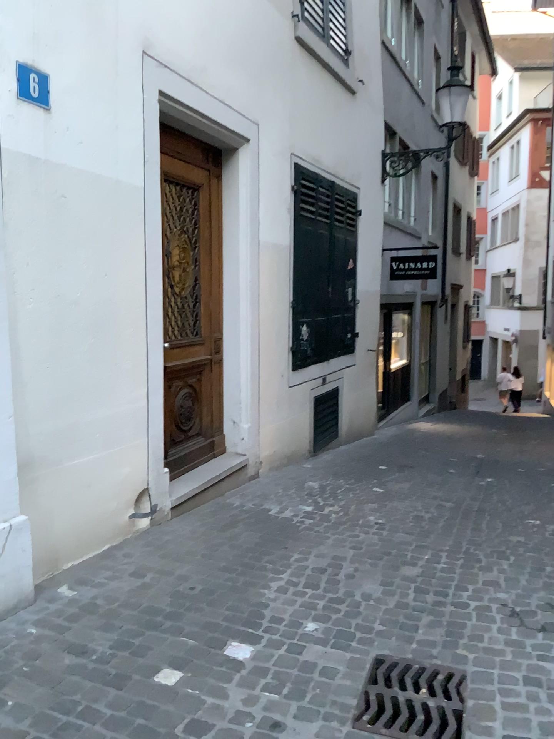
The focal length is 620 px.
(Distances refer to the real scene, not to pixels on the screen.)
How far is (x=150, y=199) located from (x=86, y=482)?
5.50 ft

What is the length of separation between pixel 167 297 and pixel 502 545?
2.77 metres

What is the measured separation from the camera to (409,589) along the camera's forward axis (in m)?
3.20

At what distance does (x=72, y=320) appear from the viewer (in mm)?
3143

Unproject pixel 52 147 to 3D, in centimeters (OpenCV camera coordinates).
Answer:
(-106, -102, 293)

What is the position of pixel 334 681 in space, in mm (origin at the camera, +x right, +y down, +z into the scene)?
(228, 1239, 2391)

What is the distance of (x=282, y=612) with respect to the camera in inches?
114

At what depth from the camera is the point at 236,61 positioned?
4.52m

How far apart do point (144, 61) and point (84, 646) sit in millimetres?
3114

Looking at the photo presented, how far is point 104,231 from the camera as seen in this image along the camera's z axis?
3.33m

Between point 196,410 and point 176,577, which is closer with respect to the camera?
point 176,577

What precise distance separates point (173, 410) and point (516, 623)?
2640 mm

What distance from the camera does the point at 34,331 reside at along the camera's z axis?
114 inches

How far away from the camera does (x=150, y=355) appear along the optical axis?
12.4 ft

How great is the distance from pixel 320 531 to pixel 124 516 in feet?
4.13

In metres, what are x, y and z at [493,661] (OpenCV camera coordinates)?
(0.89, 1.22, 2.52)

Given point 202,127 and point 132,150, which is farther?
point 202,127

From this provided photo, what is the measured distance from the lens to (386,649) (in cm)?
262

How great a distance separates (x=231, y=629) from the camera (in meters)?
2.73

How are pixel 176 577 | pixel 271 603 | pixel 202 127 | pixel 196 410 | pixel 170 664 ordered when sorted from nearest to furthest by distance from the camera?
pixel 170 664 < pixel 271 603 < pixel 176 577 < pixel 202 127 < pixel 196 410

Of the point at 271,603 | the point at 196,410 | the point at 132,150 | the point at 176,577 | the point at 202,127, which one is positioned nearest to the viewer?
the point at 271,603

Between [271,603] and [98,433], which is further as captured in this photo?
[98,433]

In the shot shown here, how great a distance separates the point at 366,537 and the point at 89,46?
3232mm
